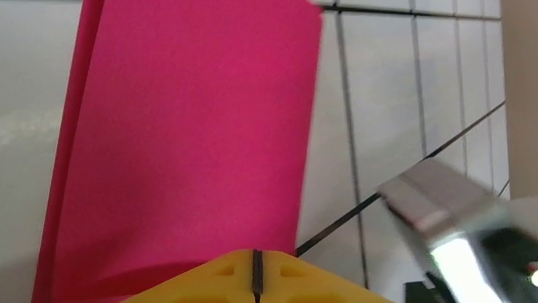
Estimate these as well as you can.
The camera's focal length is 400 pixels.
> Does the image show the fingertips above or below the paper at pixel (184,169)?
In the image, the fingertips are below the paper at pixel (184,169).
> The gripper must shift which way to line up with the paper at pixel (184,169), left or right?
Pretty sure it's left.
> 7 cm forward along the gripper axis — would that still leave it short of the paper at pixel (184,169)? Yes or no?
no
